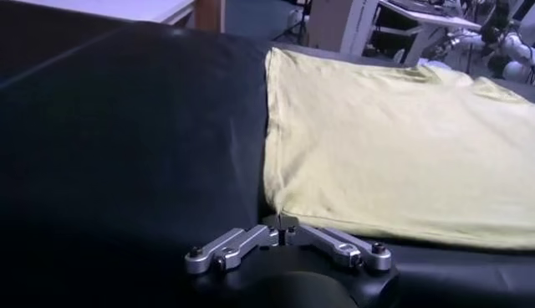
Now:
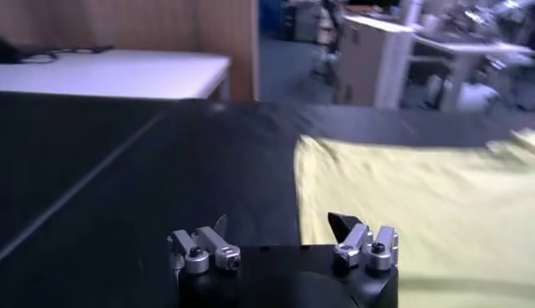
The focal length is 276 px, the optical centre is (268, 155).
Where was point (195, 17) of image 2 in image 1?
out of view
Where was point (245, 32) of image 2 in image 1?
out of view
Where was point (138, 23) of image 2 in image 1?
out of view
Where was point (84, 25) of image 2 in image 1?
out of view
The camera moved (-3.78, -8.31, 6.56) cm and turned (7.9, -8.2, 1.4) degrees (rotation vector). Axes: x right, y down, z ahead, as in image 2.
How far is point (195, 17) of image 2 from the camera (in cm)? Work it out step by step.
In image 1: out of view, so can't triangulate
Depth by eye: about 115.5 cm
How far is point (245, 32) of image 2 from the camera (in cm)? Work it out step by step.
In image 1: out of view, so can't triangulate
Depth by eye: about 115.1 cm
